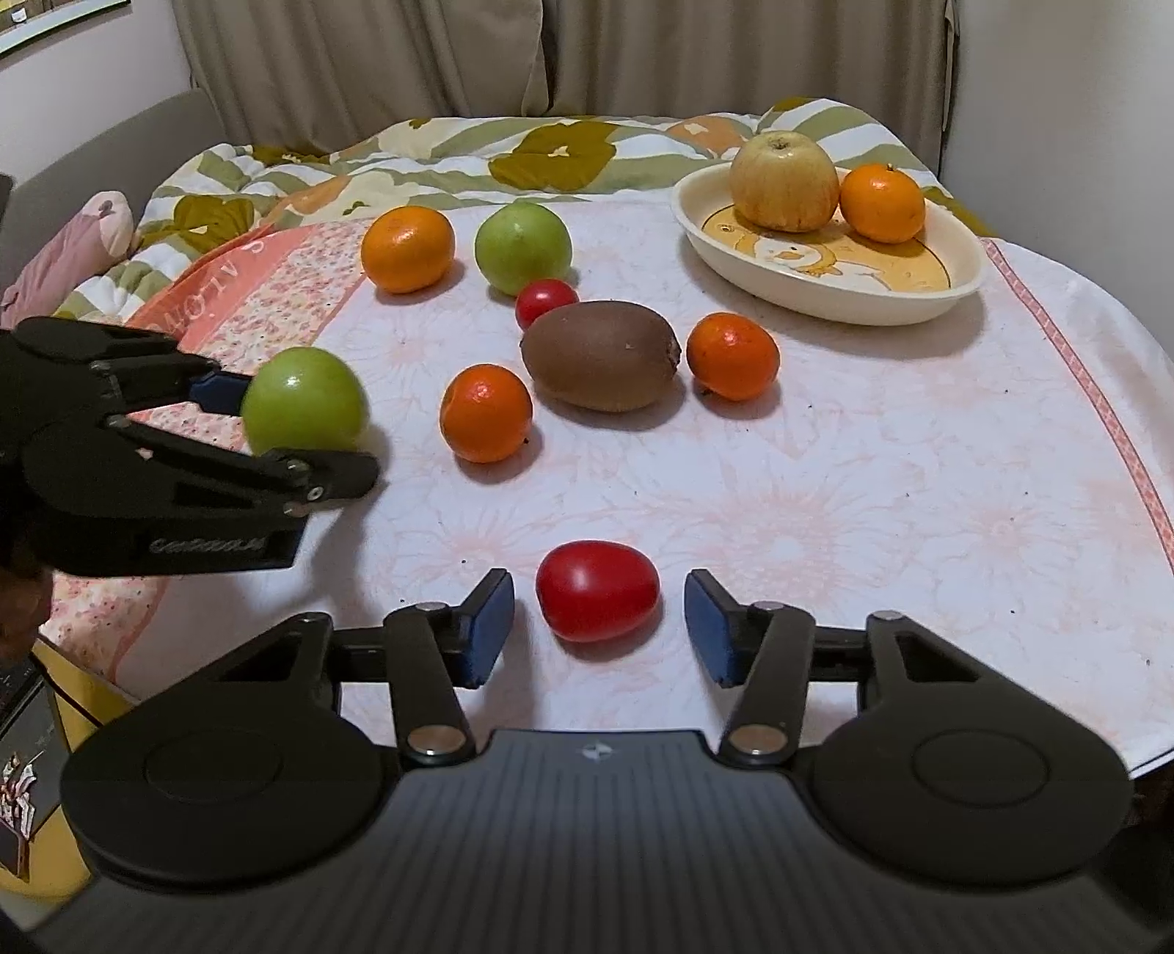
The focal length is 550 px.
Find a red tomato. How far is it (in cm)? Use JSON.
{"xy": [596, 588], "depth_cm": 13.2}
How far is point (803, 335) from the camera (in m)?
0.258
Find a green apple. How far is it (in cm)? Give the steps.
Pixel: (523, 243)
Endpoints: (476, 263), (566, 229)
Apparent size = sqrt((566 - 476)**2 + (263 - 229)**2) = 96 px
True size ~ 5.1 cm
Depth = focal length * true size / apparent size = 550 * 5.1 / 96 = 29.2 cm
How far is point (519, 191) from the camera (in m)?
0.895
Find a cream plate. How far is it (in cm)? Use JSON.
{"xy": [902, 296], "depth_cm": 21.8}
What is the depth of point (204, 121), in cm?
112.2
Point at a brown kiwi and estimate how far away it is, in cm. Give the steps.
Pixel: (596, 356)
Endpoints: (522, 356), (679, 356)
Apparent size = 679 - 522 = 157 px
True size ~ 6.4 cm
Depth = focal length * true size / apparent size = 550 * 6.4 / 157 = 22.4 cm
